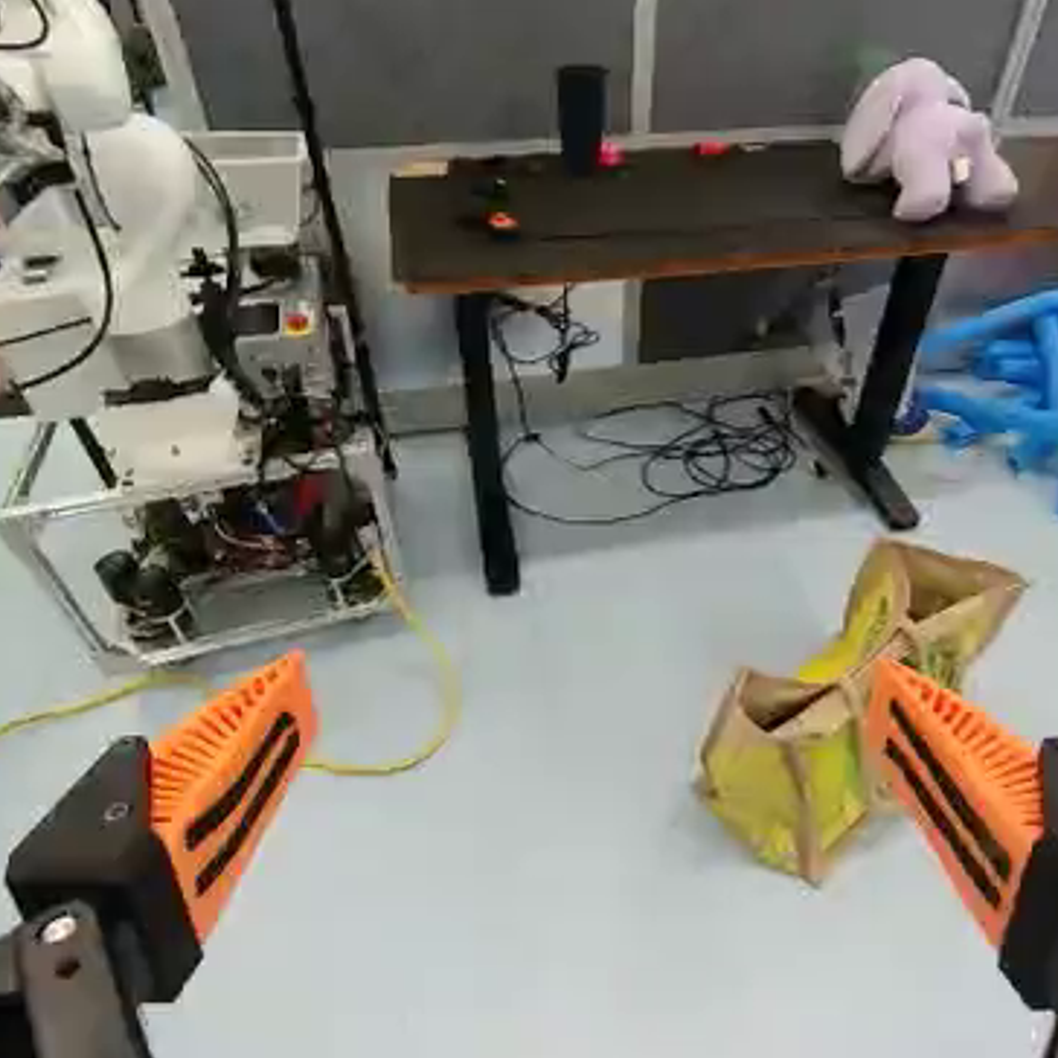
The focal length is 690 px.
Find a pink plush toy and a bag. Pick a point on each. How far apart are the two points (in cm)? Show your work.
Pink plush toy: at (911, 132), depth ≈ 108.1 cm
Bag: at (789, 786), depth ≈ 88.2 cm
Gap in the image plane ≈ 98.5 cm
Depth gap = 108.1 − 88.2 = 19.9 cm
Straight-line distance = √(gap in the image plane² + depth gap²) = √(98.5² + 19.9²) = 100.5 cm
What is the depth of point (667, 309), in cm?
170.0
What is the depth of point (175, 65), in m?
1.18
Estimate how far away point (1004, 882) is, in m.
0.12
